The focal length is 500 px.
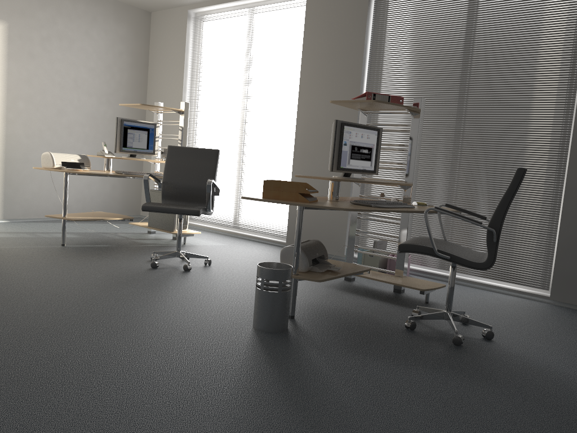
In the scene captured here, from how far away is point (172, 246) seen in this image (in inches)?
208

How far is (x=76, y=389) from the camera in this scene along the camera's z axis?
198cm

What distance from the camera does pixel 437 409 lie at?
6.80 feet

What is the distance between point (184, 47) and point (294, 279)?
4.83 meters

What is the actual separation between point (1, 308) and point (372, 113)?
3031mm

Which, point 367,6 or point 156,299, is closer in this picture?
point 156,299

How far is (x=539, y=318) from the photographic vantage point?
3647 millimetres

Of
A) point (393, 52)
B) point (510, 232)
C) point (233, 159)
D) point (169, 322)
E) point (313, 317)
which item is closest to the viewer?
point (169, 322)

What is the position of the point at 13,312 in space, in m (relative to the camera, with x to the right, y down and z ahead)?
(-1.55, 0.54, 2.82)

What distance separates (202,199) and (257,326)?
1955mm

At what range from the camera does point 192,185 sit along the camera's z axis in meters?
4.53

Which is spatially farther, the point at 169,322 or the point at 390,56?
the point at 390,56

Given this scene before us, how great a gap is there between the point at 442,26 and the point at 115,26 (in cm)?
443

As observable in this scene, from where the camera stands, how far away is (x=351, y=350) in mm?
2668

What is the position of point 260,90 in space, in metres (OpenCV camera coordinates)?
(-0.35, -1.58, 6.26)

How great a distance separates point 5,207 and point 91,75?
2030mm

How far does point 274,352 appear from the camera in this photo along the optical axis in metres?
2.55

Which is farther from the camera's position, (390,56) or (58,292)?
(390,56)

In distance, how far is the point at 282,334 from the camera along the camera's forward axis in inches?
112

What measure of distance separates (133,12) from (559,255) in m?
6.16

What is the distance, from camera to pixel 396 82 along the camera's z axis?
502 centimetres

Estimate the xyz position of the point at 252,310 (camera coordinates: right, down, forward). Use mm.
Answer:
(-231, 610, 3232)

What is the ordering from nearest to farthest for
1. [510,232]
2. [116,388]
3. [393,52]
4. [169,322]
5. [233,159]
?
[116,388] → [169,322] → [510,232] → [393,52] → [233,159]
